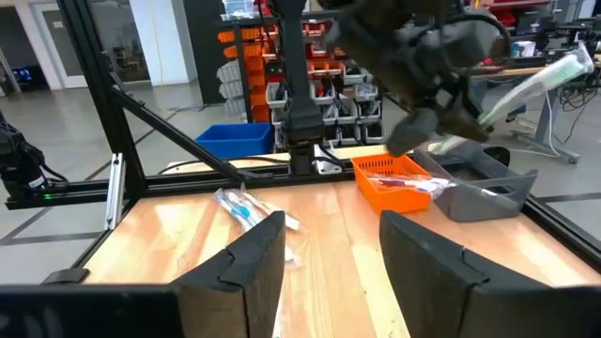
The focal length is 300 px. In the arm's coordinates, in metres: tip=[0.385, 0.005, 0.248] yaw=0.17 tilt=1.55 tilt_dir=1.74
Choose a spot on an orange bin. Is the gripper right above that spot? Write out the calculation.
Orange bin: at (402, 180)
Spot straight below the gripper: below the image
Offset right in the image ≈ 0.149 m
Offset up in the image ≈ 0.381 m
Image right, in the arm's axes = (cos(yaw), sin(yaw)) = (cos(0.17), sin(0.17)) = (0.986, 0.169)
Image up, in the arm's axes = (-sin(yaw), cos(yaw)) = (-0.169, 0.986)
Move = offset right * image right + offset up * image up = 0.149 * (0.986, 0.169) + 0.381 * (-0.169, 0.986) = (0.083, 0.401) m
New position = tip + move = (0.385, 0.005) + (0.083, 0.401) = (0.468, 0.406) m
Length of the move = sqrt(0.083^2 + 0.401^2) = 0.409 m
Lined up (within 0.02 m)? 0.409 >= 0.02, so no
